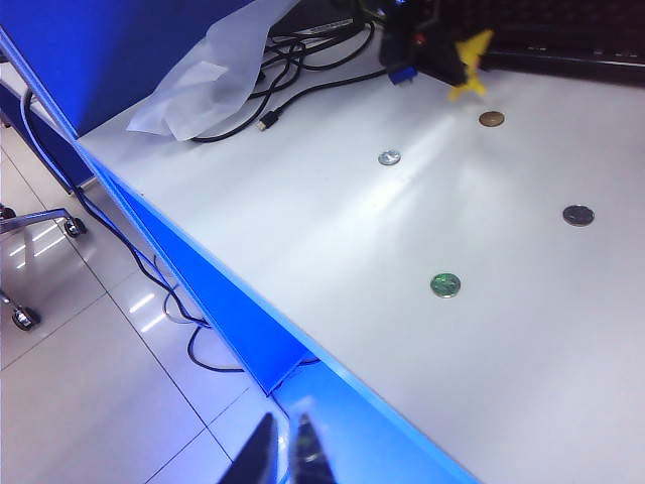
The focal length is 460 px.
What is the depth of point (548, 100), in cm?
39.7
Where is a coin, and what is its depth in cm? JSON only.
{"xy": [491, 118], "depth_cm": 39.6}
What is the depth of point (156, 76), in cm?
55.7
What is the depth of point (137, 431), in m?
1.090
